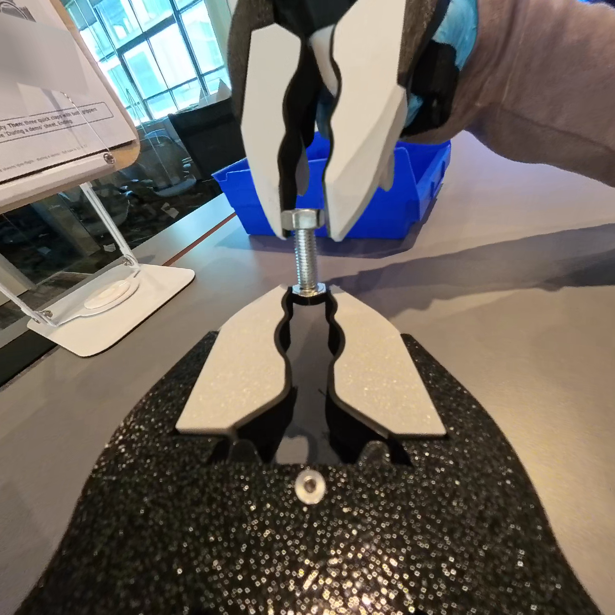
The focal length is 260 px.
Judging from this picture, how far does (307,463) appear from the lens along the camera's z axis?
0.15 meters

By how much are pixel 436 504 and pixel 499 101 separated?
0.23 m

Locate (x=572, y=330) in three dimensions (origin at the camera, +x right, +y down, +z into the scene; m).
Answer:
(0.182, 0.016, 0.177)

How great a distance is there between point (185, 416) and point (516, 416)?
0.568ft

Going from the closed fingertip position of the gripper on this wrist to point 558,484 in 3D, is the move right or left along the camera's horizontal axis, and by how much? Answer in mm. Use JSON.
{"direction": "right", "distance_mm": 117}

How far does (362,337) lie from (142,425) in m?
0.07

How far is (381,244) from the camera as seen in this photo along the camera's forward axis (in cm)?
32.3

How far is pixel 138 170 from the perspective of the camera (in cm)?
313.6

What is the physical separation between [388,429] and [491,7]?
22.5cm

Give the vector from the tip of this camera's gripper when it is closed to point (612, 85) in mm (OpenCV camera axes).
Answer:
(178, -121, 7)

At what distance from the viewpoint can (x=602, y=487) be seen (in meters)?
0.12

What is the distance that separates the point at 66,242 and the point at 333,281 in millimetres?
4125

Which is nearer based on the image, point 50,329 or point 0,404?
point 0,404

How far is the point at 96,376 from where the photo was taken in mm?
258

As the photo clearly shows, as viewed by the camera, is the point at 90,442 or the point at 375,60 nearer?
the point at 375,60

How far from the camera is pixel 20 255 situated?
9.556ft

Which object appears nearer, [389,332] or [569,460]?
[389,332]

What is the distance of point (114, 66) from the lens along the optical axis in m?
4.49

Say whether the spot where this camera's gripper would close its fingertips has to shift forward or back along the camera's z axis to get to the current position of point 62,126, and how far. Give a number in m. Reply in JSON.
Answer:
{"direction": "forward", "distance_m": 0.158}

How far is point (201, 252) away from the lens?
442 mm

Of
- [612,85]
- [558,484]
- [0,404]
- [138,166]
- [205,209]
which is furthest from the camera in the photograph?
[138,166]

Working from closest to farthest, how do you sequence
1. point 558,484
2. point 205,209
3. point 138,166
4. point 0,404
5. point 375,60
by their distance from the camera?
1. point 375,60
2. point 558,484
3. point 0,404
4. point 205,209
5. point 138,166

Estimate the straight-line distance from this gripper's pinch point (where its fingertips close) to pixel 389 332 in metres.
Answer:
0.06

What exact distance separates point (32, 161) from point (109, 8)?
6.30m

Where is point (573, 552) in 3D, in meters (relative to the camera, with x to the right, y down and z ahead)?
(0.108, 0.100, 0.105)

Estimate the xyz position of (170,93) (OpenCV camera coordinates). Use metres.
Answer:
(-2.350, -3.674, 4.428)

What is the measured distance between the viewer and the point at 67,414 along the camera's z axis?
0.23 metres
